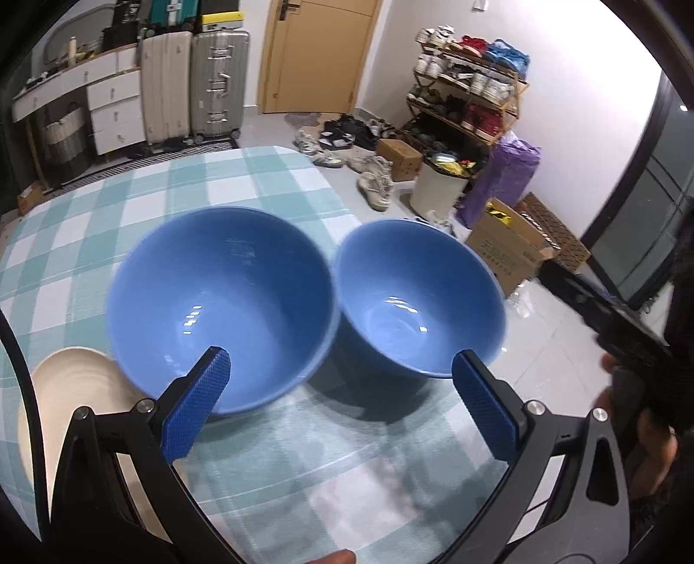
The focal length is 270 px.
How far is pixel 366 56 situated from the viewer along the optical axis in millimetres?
2206

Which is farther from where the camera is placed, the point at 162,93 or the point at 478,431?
the point at 162,93

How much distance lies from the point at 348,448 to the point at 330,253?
0.27 metres

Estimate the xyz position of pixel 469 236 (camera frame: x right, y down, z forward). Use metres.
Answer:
(0.669, -0.173, 1.237)

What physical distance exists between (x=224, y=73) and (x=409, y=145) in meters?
1.50

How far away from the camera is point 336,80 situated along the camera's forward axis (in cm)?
234.1

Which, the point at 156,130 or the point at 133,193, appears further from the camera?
the point at 156,130

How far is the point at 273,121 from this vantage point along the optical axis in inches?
86.58

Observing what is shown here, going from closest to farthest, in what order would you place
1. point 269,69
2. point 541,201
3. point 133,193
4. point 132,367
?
1. point 132,367
2. point 133,193
3. point 541,201
4. point 269,69

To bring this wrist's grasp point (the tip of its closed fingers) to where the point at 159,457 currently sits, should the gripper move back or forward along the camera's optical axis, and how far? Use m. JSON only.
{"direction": "back", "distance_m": 0.087}

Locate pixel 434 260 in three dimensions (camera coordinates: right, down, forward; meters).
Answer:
(0.124, -0.013, 0.331)

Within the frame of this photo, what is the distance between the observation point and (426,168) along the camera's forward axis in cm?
140.0

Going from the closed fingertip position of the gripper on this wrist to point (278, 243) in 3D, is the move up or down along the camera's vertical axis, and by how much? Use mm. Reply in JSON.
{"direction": "up", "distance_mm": 63}

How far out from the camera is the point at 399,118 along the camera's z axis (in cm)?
230.6

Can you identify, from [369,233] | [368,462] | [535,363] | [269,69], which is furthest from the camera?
[269,69]

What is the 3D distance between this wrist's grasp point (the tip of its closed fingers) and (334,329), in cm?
6.7

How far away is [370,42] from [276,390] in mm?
3206

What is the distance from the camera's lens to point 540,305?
4.269 feet

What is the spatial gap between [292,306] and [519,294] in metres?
1.55

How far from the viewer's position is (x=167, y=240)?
0.732 ft

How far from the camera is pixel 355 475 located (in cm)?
20.3

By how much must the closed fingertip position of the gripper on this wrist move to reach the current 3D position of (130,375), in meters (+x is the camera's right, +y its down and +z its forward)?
(-0.143, 0.038, 0.000)

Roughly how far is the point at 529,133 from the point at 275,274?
6.357ft

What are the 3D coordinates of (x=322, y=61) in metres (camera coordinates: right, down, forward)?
(-0.162, -2.130, 2.103)

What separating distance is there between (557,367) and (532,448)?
155.8 cm

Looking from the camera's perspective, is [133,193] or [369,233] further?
[133,193]

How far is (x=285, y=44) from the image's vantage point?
71.00 inches
